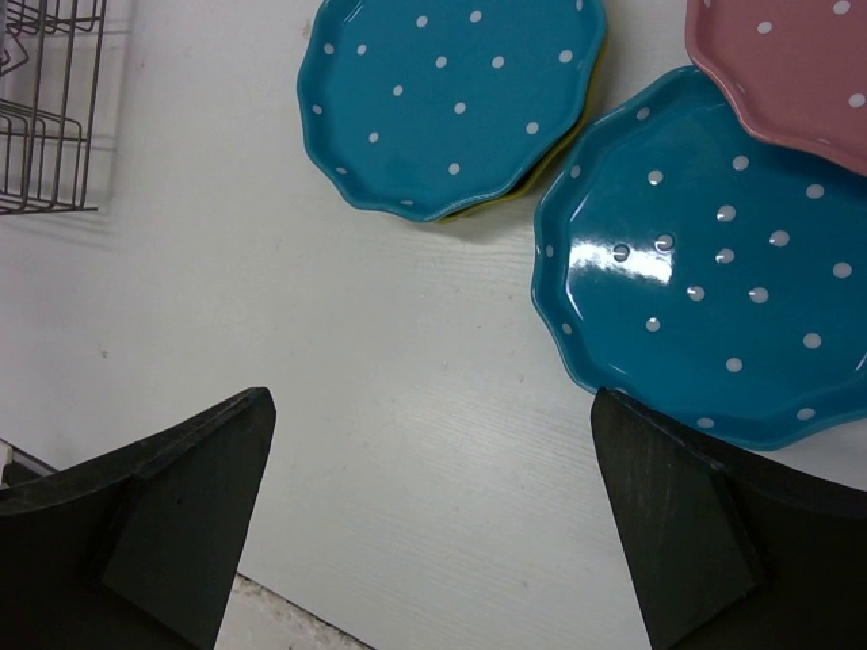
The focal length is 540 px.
hand lateral shift for the pink plate at column 787, row 61: 16.2cm to the right
range to the teal plate at column 435, row 102 from gripper tips: 23.5cm
fingertip advance needed to reach the pink plate at column 787, row 61: 16.6cm
